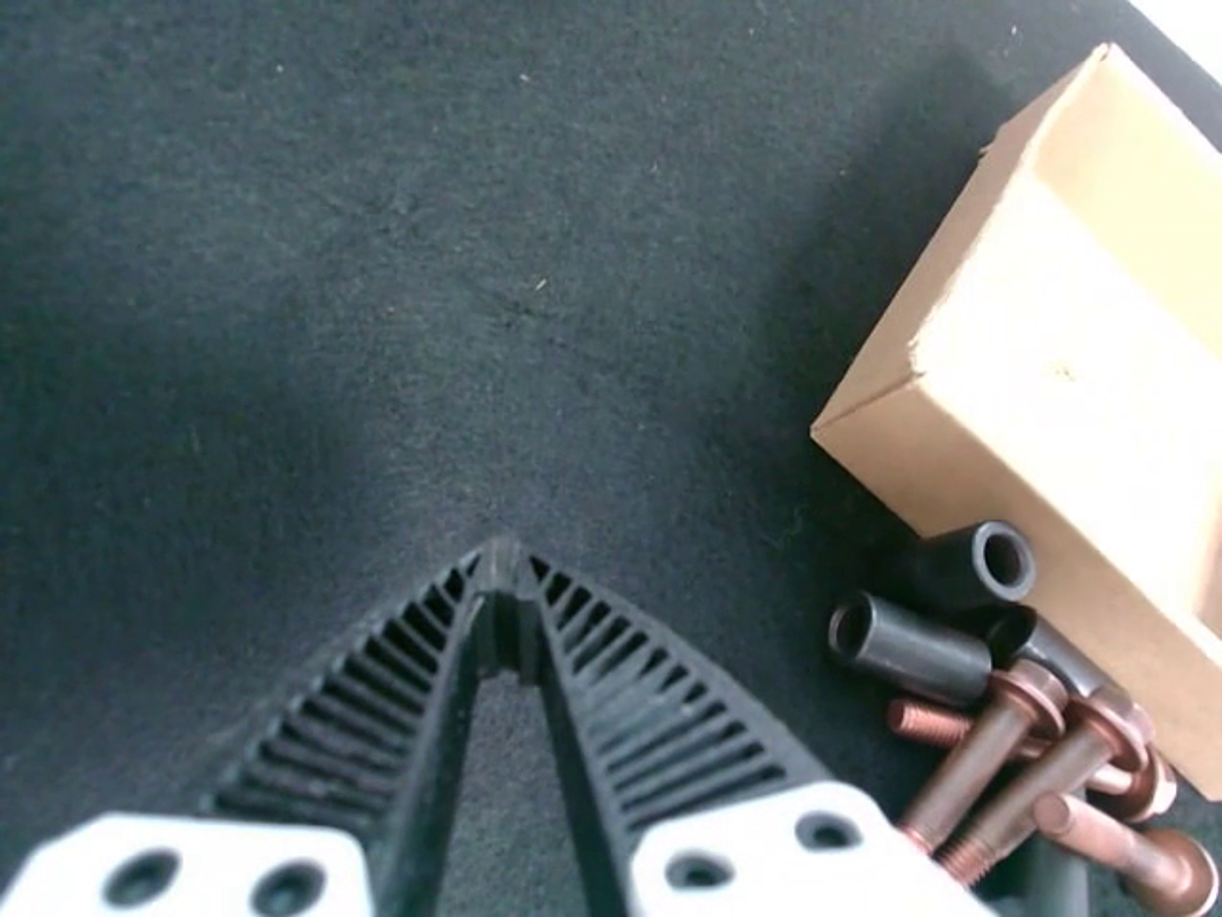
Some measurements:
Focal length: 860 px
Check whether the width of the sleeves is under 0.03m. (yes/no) yes
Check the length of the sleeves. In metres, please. approximately 0.036m
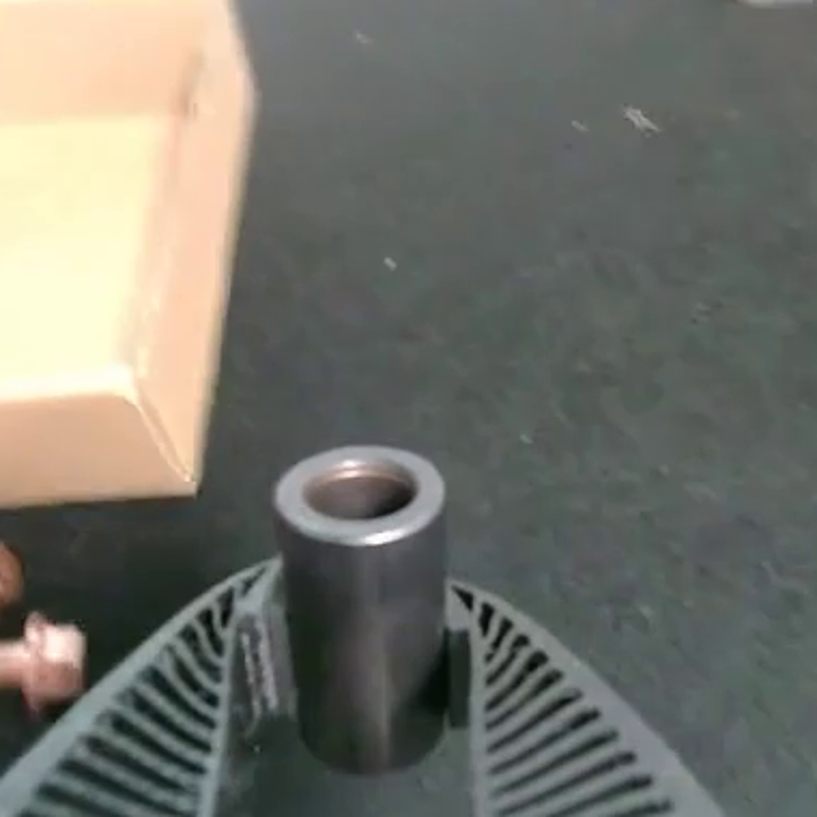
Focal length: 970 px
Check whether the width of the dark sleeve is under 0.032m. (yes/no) yes
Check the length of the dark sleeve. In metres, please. approximately 0.045m
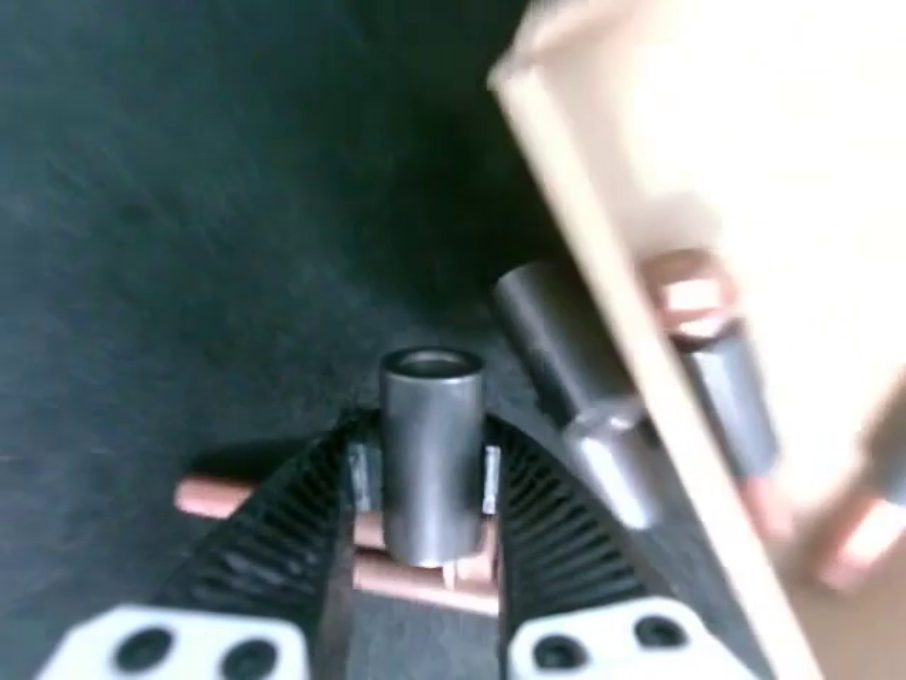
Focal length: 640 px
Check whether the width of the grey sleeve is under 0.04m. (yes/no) yes
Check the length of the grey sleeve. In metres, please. approximately 0.042m
